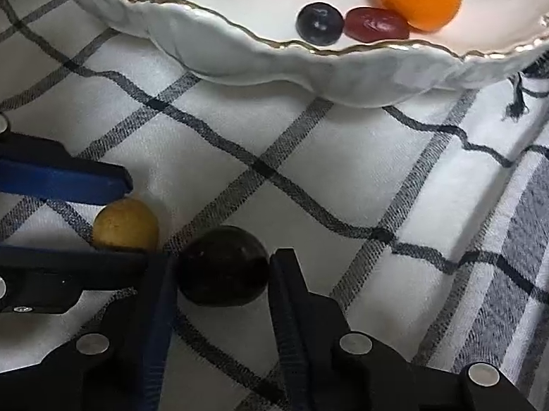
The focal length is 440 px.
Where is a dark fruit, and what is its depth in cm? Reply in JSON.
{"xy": [225, 265], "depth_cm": 11.9}
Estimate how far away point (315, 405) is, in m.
0.067
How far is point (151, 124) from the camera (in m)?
0.176
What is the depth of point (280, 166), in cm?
16.5
